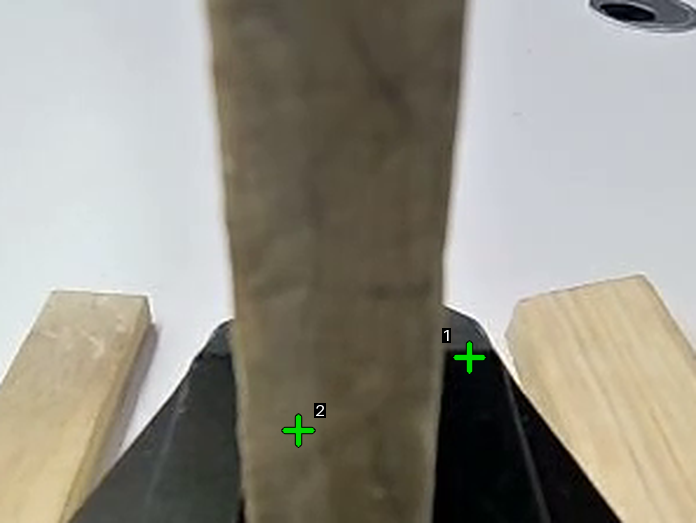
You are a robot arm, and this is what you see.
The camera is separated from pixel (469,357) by 7.8 cm.
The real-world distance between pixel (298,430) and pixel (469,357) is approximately 3.1 cm.
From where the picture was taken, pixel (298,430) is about 5.2 cm away.
